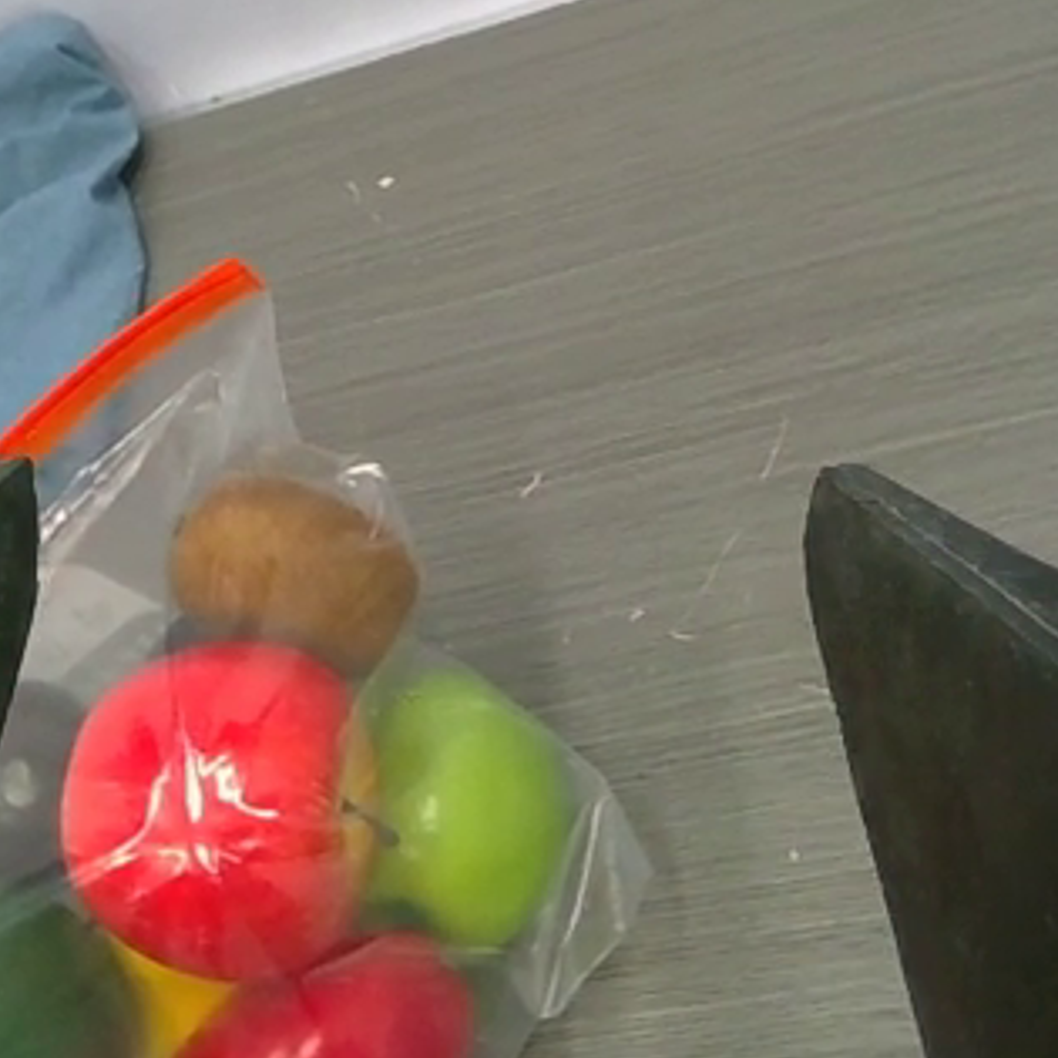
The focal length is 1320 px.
Confirm or deny: the food @ (x=277, y=555) is wider than 5 cm.
A. No
B. Yes
Answer:
A. No
What would the food @ (x=277, y=555) measure tip to tip?
A. 7 cm
B. 13 cm
Answer:
A. 7 cm
Quick check: how far is the red fruit @ (x=354, y=1042) from the food @ (x=277, y=555)?
A. 12 cm
B. 7 cm
Answer:
A. 12 cm
distance camera the food @ (x=277, y=555)
A. 17 cm
B. 12 cm
C. 24 cm
D. 35 cm
Answer:
D. 35 cm
